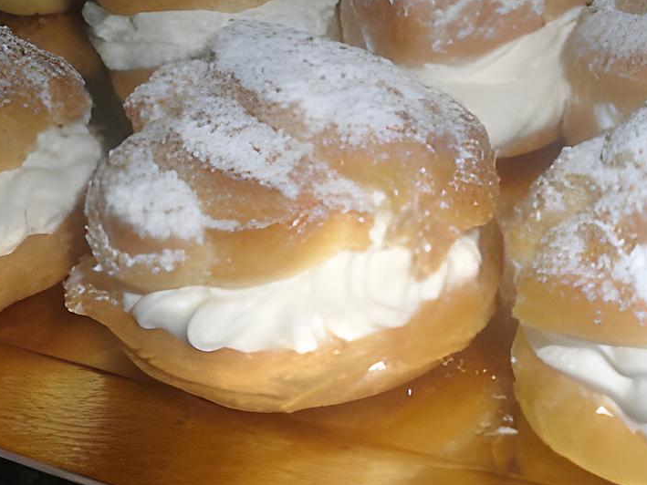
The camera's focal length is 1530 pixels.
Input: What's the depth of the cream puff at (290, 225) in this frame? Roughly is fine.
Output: about 0.29m
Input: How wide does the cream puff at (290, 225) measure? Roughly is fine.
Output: about 0.08m
